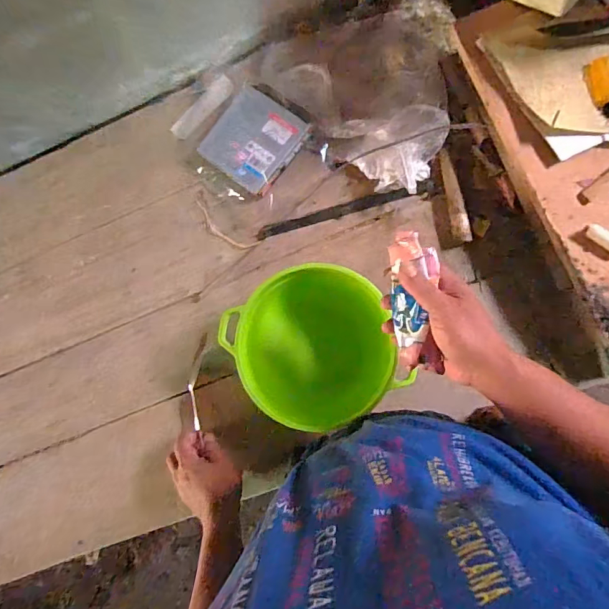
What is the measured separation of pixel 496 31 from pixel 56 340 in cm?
83.0

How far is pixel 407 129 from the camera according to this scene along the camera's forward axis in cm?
63.7

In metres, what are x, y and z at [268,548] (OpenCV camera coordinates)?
(-0.027, 0.182, 0.324)

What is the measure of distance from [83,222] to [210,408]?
40.2 centimetres

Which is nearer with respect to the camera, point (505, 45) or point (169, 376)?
point (505, 45)

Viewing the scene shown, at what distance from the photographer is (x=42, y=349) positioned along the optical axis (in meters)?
0.766

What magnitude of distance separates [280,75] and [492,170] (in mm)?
366

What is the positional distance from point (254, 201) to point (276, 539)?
507 mm

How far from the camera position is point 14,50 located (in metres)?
0.696

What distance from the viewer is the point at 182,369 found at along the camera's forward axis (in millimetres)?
680

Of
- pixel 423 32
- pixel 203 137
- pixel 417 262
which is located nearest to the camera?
pixel 417 262

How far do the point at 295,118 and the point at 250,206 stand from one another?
0.514 feet

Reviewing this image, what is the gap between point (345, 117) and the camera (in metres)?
0.673

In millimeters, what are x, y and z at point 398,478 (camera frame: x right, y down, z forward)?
(76, 140, 350)

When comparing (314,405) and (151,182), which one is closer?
(314,405)

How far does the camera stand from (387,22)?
666 millimetres

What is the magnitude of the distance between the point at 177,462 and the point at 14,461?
1.071ft

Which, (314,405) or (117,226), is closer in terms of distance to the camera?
(314,405)

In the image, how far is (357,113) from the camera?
66.8 cm

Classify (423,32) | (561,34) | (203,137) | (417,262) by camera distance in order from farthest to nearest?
(203,137) > (423,32) > (561,34) > (417,262)

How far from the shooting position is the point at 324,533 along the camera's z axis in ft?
1.054

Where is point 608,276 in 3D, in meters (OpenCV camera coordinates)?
(0.368, -0.034, 0.528)

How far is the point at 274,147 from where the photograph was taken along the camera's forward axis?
0.695 metres
